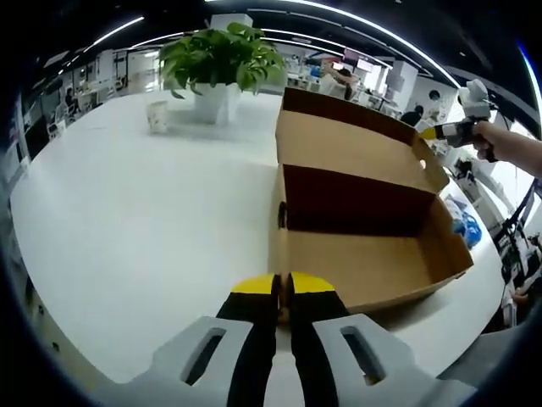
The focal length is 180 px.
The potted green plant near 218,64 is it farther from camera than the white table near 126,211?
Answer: Yes.
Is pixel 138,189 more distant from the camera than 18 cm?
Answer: Yes.
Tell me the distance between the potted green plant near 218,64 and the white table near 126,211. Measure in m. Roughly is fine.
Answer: 0.38
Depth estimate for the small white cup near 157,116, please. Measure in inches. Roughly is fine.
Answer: 15
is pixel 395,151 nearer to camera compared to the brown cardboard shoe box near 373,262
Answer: No.
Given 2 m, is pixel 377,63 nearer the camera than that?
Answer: No.
